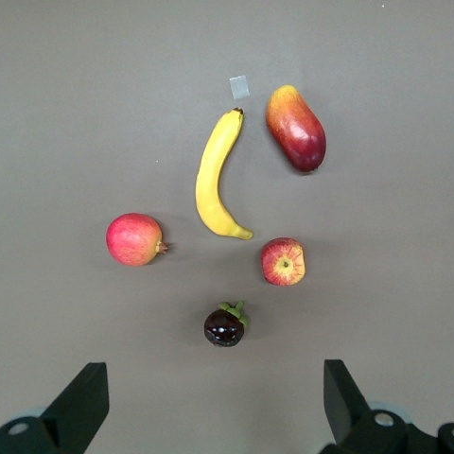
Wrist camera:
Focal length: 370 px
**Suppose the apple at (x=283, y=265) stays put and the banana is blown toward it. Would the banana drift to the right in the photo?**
yes

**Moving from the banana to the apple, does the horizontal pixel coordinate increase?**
yes

